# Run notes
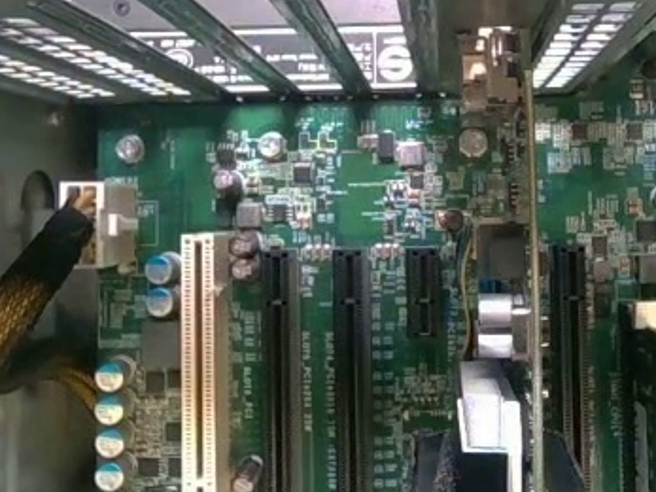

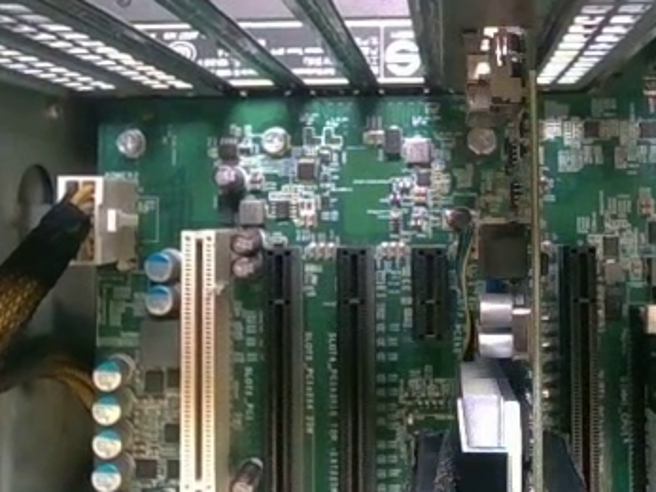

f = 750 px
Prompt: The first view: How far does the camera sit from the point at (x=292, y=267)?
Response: 219mm.

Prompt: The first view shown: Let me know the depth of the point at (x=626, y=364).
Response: Somewhere near 205mm.

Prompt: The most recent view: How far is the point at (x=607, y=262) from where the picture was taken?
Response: Close to 201mm.

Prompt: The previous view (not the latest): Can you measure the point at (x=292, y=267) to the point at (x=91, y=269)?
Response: I get 57mm.

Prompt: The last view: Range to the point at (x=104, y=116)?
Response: I'd estimate 223mm.

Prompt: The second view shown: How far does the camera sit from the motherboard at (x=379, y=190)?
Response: Around 211mm.

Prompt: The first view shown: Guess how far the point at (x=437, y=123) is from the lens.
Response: Around 213mm.

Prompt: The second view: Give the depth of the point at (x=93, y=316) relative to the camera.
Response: Roughly 226mm.

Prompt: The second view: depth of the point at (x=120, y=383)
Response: Roughly 218mm from the viewpoint.

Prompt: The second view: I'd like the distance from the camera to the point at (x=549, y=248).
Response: Somewhere near 203mm.

